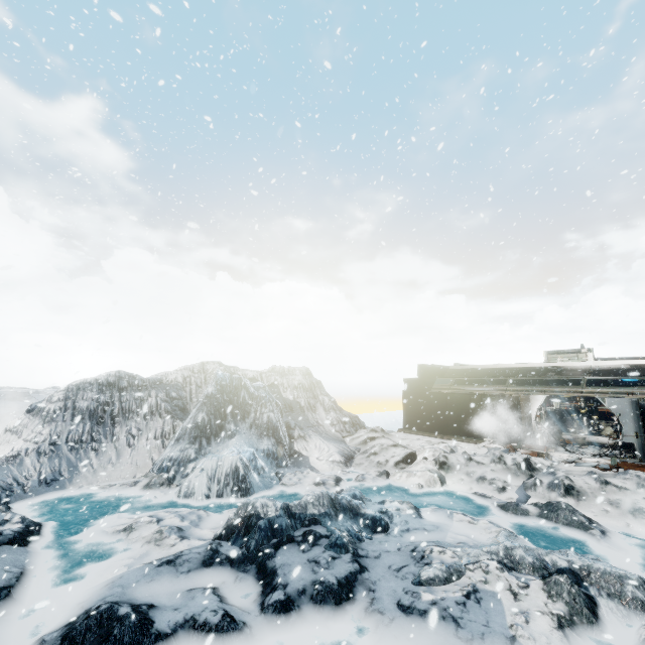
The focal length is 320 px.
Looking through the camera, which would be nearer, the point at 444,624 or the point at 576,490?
the point at 444,624

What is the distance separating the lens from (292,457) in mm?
18047

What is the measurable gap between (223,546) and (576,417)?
2333cm

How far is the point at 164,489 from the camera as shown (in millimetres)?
13844

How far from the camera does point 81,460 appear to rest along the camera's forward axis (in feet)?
51.2

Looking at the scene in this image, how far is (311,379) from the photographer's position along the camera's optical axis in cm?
2520

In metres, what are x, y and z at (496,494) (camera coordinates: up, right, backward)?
(-6.91, 6.99, -12.97)

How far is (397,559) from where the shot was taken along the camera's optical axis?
27.4 ft

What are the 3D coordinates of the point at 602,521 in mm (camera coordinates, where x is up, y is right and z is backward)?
(-6625, 9309, -10734)

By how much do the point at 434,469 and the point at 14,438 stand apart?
66.4ft

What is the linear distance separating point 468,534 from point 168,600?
8363 millimetres

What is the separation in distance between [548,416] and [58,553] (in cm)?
2939

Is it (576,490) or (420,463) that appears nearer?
(576,490)

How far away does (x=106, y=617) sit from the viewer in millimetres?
6004

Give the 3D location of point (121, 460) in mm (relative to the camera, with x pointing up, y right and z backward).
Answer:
(-6985, -10209, -16375)

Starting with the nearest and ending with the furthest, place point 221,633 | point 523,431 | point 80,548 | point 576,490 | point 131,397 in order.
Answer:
point 221,633
point 80,548
point 576,490
point 523,431
point 131,397

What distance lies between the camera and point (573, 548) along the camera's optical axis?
960cm

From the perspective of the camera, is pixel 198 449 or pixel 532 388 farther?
pixel 532 388

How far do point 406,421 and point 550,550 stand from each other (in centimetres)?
1472

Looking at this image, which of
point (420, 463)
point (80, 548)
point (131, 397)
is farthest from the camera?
point (131, 397)

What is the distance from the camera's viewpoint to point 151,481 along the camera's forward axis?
14289 mm

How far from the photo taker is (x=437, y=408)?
857 inches

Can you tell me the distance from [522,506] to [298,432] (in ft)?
39.1
